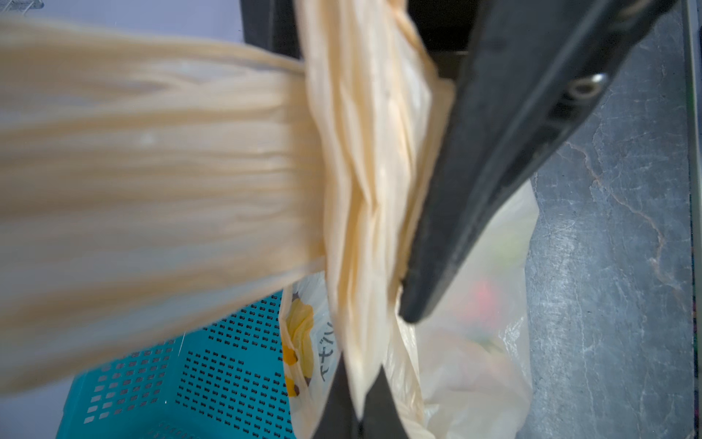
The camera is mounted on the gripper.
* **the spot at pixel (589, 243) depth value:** 29.1 centimeters.
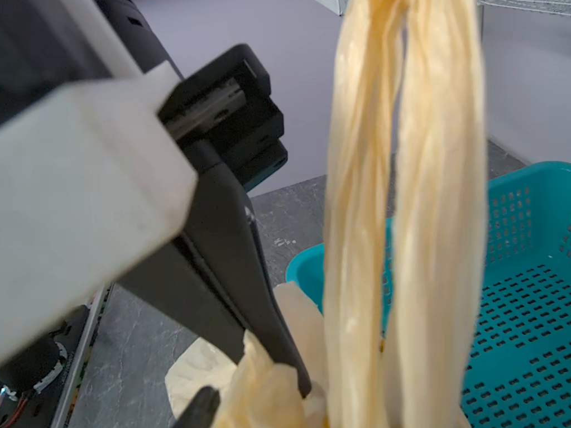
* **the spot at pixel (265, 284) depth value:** 12.3 centimeters.
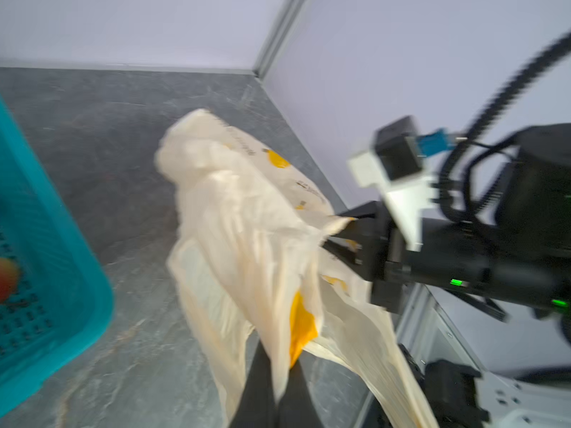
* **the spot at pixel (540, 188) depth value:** 15.6 centimeters.
